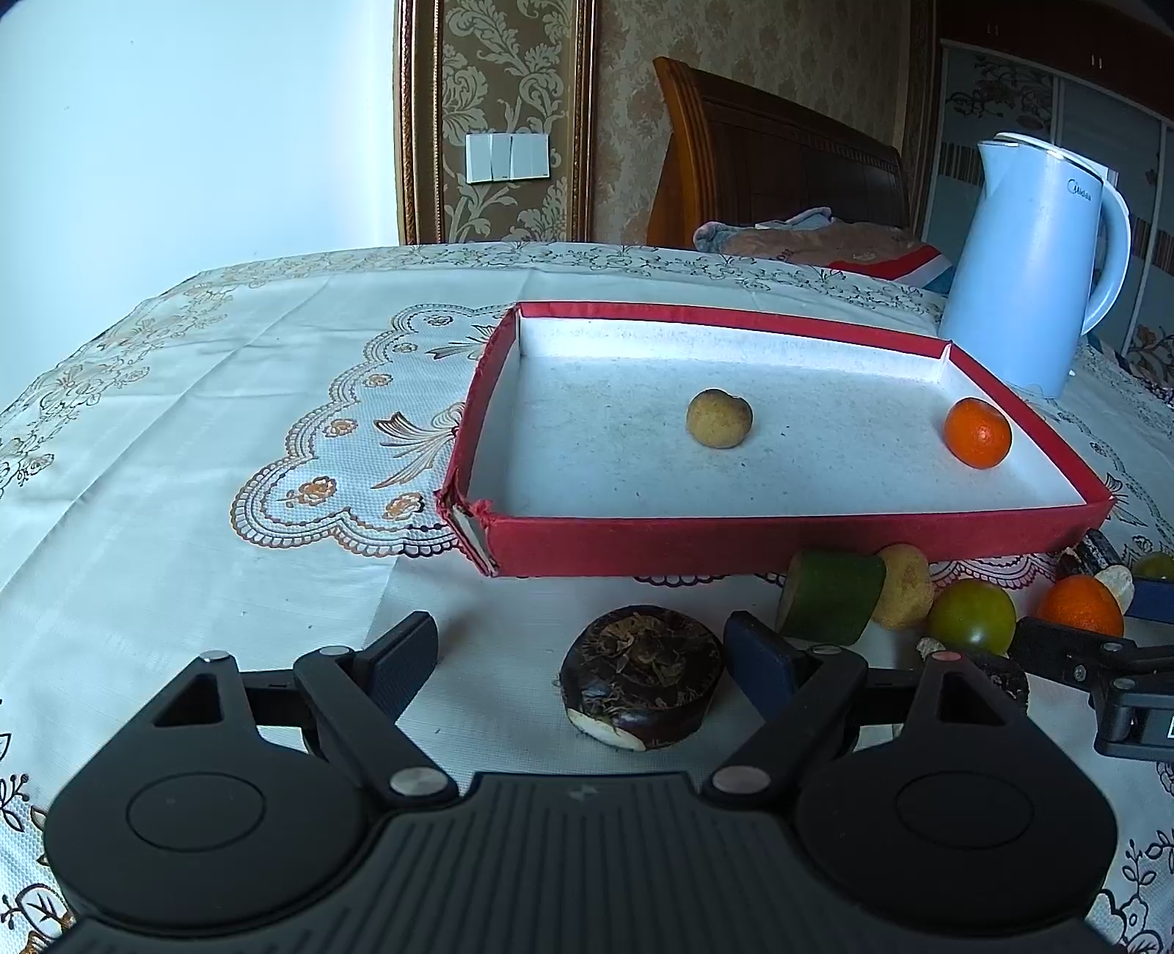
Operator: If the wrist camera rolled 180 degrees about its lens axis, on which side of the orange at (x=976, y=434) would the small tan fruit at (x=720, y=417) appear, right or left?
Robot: right
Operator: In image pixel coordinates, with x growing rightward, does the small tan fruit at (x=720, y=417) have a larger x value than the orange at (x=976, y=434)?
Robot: no
